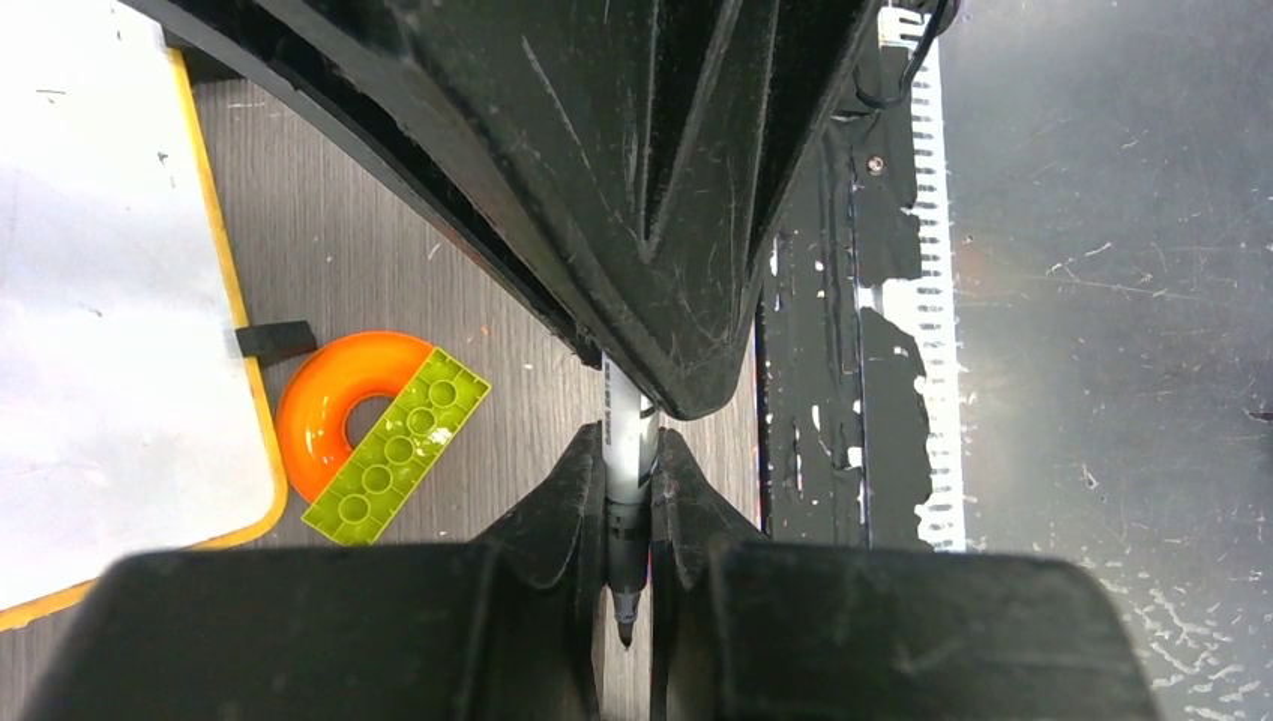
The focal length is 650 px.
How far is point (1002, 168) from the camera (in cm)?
41.6
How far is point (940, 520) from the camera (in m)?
0.39
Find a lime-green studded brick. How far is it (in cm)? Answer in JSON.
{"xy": [400, 449], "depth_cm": 29.7}
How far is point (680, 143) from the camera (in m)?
0.08
